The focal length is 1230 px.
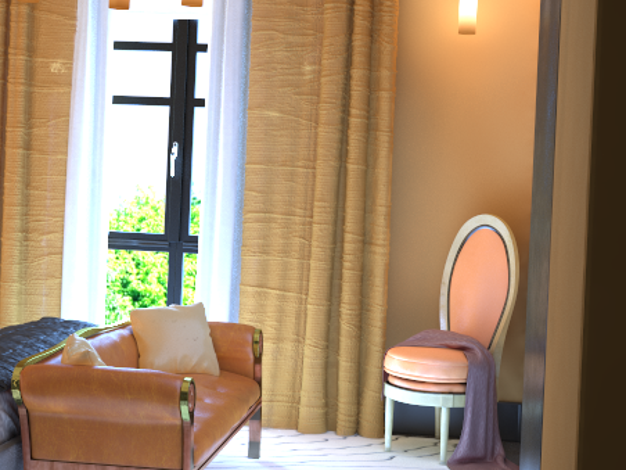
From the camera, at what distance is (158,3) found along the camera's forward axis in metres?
6.66

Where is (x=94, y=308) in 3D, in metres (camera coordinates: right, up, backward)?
(-1.14, -0.38, -6.45)

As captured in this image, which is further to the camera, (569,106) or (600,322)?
(569,106)

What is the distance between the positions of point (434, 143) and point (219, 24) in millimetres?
1266

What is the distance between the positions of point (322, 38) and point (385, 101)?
47 centimetres

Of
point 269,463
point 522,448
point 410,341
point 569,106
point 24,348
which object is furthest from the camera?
point 410,341

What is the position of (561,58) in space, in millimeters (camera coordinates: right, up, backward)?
(403, 285, -1985)

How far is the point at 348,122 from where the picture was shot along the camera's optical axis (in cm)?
620

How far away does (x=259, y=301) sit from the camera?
6.29m

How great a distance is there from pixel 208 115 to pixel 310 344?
1.29 meters

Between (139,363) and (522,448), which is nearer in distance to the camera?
(522,448)

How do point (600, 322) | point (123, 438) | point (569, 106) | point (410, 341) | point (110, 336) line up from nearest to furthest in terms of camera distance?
point (600, 322) < point (569, 106) < point (123, 438) < point (110, 336) < point (410, 341)

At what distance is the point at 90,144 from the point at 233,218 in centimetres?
86

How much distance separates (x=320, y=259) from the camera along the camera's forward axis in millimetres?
6151

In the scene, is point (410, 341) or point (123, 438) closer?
point (123, 438)

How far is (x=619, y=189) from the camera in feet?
4.90

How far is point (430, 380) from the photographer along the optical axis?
18.5ft

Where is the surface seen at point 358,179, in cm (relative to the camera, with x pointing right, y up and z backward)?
(22, 28, -612)

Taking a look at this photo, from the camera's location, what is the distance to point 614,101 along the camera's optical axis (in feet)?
4.89

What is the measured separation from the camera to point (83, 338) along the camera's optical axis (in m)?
4.47

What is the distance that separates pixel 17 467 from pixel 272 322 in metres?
2.22

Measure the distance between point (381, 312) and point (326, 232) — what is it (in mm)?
486

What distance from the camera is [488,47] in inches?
246
